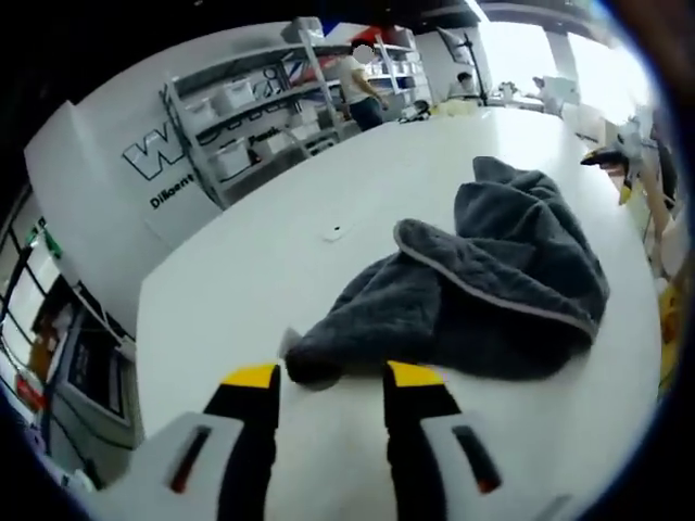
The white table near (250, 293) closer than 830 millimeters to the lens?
Yes
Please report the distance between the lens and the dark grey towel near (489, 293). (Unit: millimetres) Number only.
165
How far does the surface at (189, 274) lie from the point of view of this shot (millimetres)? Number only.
496
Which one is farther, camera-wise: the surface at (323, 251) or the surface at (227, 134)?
surface at (227, 134)
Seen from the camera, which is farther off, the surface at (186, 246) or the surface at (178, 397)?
surface at (186, 246)
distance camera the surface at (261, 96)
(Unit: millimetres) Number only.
2293
